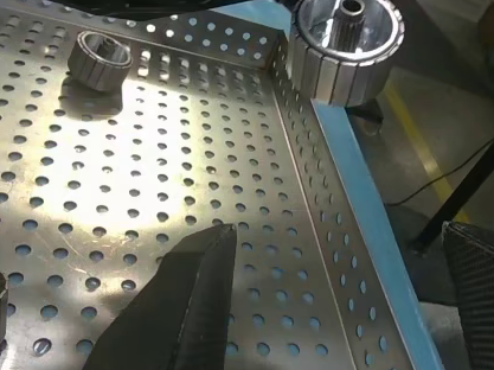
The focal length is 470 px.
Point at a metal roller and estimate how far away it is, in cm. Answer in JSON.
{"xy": [346, 32], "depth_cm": 15.1}
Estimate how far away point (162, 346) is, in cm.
6.4
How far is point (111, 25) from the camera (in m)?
0.334
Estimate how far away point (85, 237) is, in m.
0.213
